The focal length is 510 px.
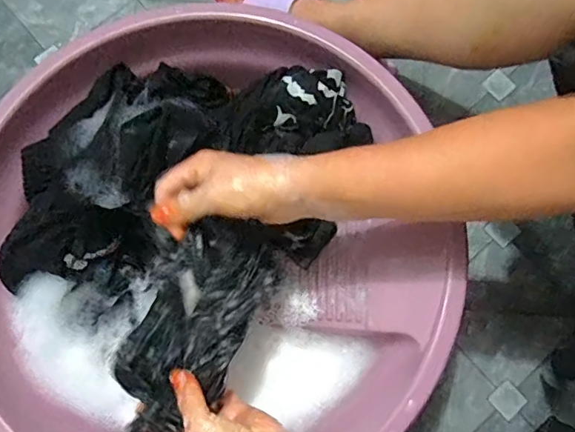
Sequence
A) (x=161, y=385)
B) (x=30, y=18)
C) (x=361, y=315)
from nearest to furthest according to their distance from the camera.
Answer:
(x=161, y=385)
(x=361, y=315)
(x=30, y=18)

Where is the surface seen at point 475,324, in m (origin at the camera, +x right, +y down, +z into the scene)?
(0.228, 0.132, 0.618)

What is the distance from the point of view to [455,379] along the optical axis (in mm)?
601

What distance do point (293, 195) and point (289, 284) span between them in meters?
0.165

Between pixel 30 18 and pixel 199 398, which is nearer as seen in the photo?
pixel 199 398

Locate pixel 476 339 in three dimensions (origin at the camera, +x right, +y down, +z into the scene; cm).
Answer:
(22.8, 14.8, 61.4)

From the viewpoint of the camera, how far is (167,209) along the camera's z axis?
411mm

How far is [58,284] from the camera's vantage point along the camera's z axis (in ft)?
1.746

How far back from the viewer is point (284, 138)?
509mm

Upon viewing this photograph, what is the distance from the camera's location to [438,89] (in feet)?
2.247

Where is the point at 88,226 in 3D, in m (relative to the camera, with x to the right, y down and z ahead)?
(-0.197, 0.010, 0.509)

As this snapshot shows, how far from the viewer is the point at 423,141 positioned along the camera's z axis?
37.4cm

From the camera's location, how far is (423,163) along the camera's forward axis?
0.366 m

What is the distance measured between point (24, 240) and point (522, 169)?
44.2 cm

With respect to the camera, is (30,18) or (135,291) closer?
(135,291)

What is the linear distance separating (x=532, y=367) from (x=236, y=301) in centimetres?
39.3

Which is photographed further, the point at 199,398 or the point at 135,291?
the point at 135,291

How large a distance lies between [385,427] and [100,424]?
0.273 metres

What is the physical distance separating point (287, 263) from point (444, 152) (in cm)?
22.5

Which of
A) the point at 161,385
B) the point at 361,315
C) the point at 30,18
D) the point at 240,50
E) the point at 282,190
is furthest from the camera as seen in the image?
the point at 30,18

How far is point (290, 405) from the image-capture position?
0.520 metres

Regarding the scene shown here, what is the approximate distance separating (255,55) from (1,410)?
420 mm

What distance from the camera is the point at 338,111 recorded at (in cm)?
51.6
